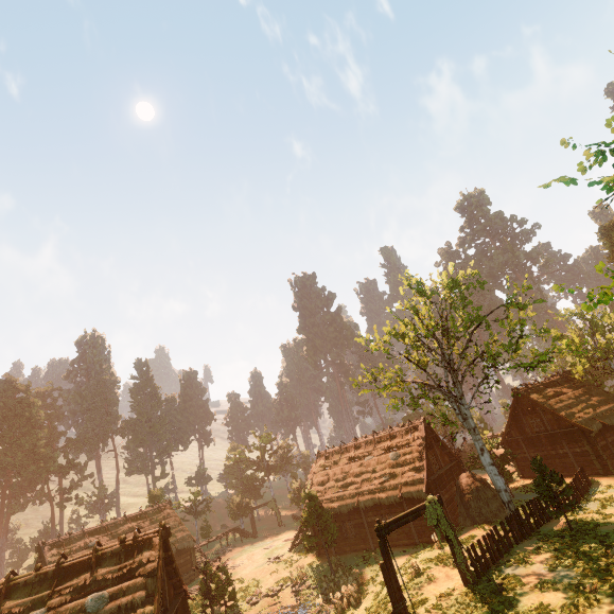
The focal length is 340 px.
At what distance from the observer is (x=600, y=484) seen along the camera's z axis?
2445 centimetres

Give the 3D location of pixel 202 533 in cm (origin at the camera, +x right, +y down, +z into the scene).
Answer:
(-1437, 3133, 4646)

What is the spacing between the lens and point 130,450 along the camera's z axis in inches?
2761

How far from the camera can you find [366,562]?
25.0 metres

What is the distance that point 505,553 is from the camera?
646 inches

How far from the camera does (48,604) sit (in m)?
16.2

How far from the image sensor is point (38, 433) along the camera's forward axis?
171 ft

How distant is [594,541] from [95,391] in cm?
8061

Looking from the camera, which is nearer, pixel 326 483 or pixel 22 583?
pixel 22 583

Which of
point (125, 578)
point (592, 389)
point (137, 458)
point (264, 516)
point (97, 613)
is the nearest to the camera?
point (97, 613)

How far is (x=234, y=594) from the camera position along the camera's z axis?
2487 centimetres

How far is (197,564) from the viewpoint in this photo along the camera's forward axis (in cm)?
3711

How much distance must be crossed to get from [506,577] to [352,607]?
11.3m

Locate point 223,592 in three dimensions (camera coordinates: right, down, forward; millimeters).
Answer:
(-5958, 20461, 24077)

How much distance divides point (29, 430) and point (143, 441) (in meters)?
23.7

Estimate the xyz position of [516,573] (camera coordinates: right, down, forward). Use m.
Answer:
(9.08, 11.54, 14.33)

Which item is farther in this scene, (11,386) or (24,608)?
(11,386)

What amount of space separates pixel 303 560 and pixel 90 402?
59.1 meters

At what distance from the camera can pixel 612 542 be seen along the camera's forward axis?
47.5 ft

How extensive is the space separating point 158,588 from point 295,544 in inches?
814

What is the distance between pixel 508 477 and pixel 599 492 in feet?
22.0

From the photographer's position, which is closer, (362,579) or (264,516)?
(362,579)

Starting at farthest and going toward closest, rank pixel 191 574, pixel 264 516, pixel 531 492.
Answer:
pixel 264 516 → pixel 191 574 → pixel 531 492
